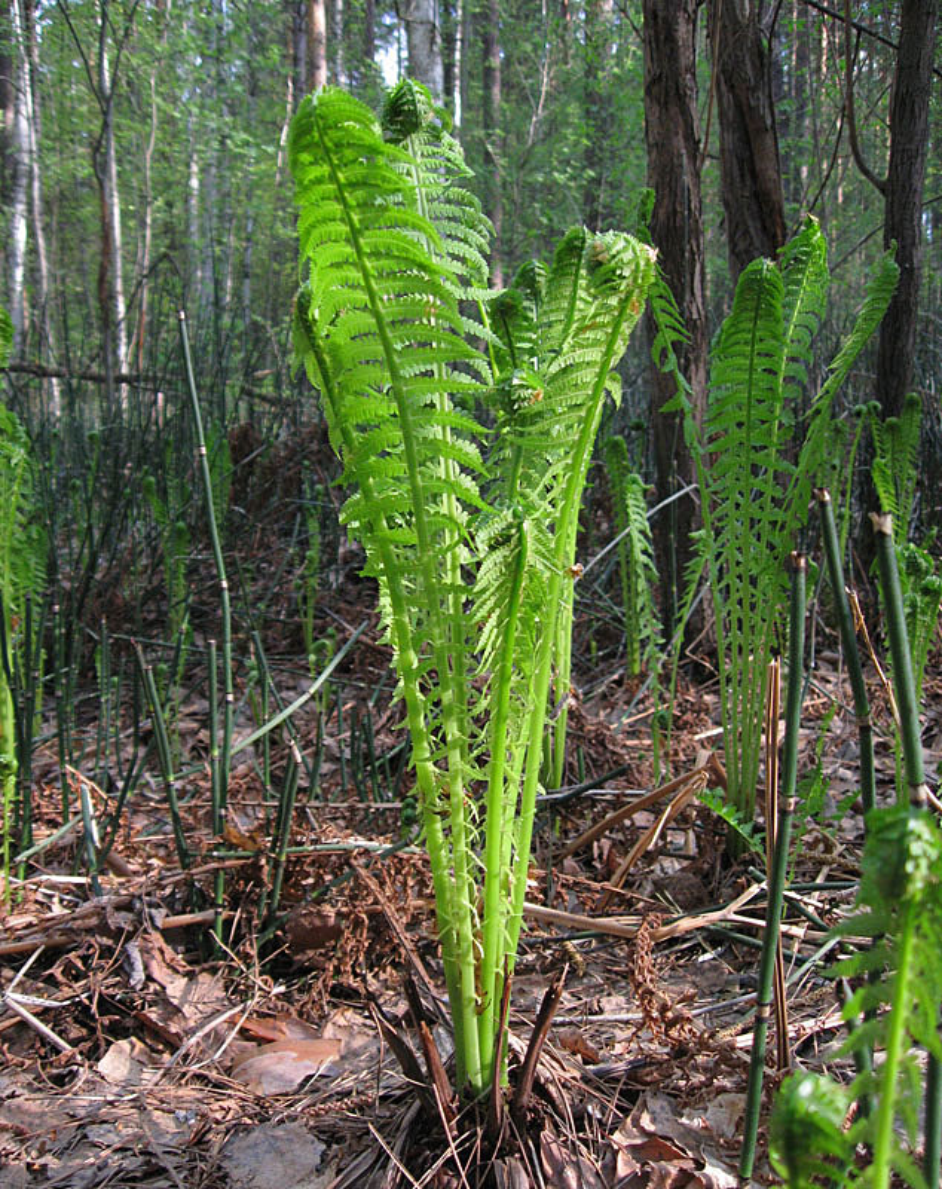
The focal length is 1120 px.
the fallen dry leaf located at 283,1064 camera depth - 27.8 in
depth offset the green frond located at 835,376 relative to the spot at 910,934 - 18.4 in
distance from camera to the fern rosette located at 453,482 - 22.3 in
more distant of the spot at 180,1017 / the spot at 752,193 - the spot at 752,193
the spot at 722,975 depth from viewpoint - 29.9 in
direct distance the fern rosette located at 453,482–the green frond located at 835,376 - 16.4 in
